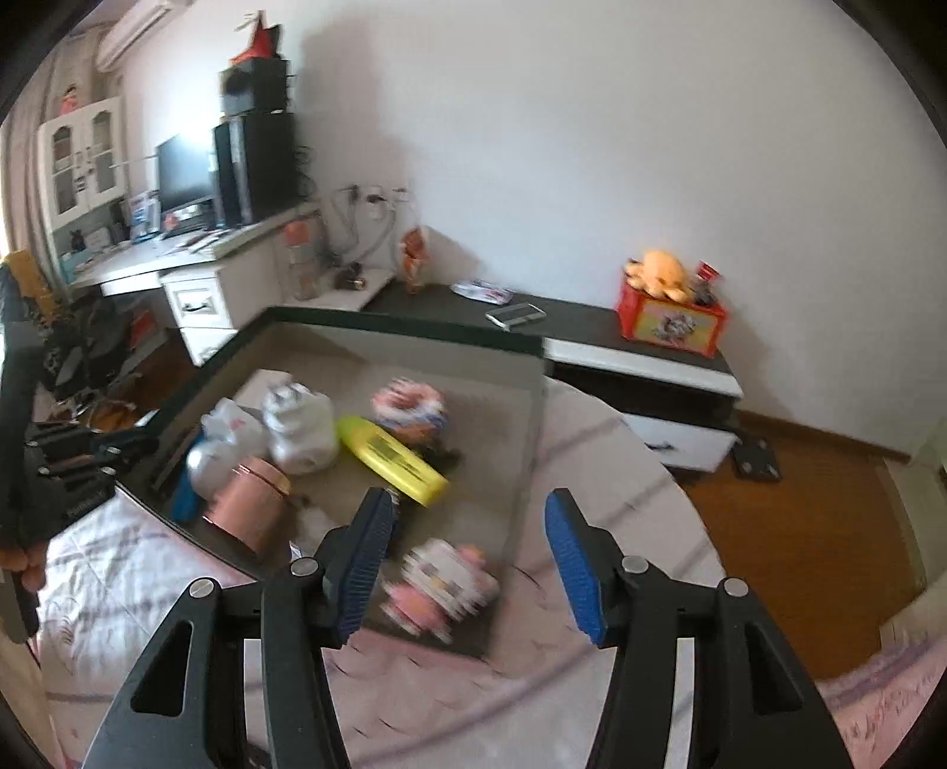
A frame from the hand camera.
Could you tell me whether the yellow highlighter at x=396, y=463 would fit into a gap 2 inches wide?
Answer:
yes
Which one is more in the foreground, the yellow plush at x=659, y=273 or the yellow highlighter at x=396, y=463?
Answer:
the yellow highlighter
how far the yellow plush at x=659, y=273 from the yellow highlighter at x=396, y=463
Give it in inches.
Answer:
around 38.1 inches
